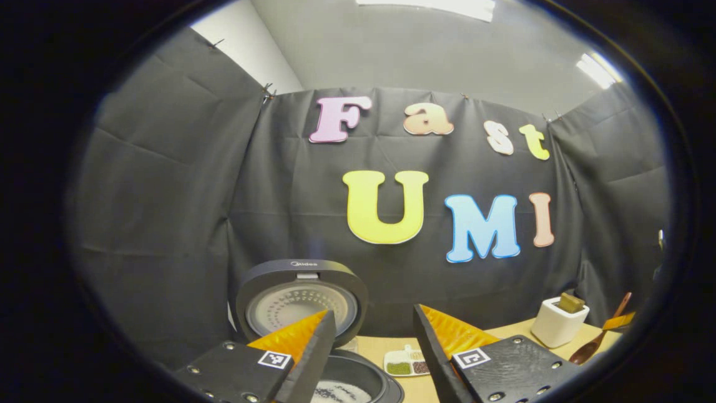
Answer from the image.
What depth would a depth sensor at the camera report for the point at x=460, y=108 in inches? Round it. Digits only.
37
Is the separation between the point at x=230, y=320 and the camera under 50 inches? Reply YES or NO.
YES.
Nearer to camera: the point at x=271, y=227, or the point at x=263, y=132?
point at x=271, y=227
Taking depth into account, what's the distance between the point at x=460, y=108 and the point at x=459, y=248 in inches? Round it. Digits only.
35
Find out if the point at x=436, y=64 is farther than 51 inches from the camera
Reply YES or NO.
YES.
